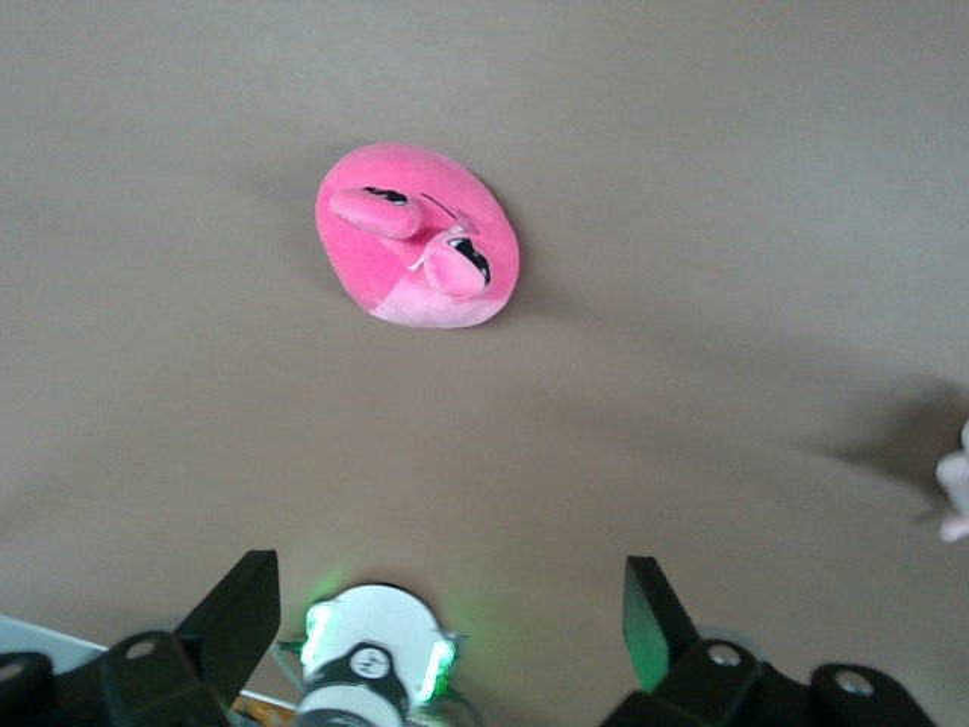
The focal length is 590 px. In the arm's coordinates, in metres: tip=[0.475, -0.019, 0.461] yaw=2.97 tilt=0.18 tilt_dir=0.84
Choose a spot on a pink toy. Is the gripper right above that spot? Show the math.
Pink toy: at (418, 241)
Spot straight below the gripper: (521, 326)
Offset right in the picture ≈ -0.068 m
Offset up in the picture ≈ 0.089 m
Picture right, in the arm's axes = (cos(yaw), sin(yaw)) = (cos(2.97), sin(2.97)) = (-0.985, 0.171)
Picture up, in the arm's axes = (-sin(yaw), cos(yaw)) = (-0.171, -0.985)
Move = offset right * picture right + offset up * picture up = -0.068 * (-0.985, 0.171) + 0.089 * (-0.171, -0.985) = (0.052, -0.099) m
New position = tip + move = (0.475, -0.019) + (0.052, -0.099) = (0.527, -0.118) m
Length of the move = sqrt(0.052^2 + (-0.099)^2) = 0.112 m
Lined up (within 0.02 m)? 0.112 >= 0.02, so no
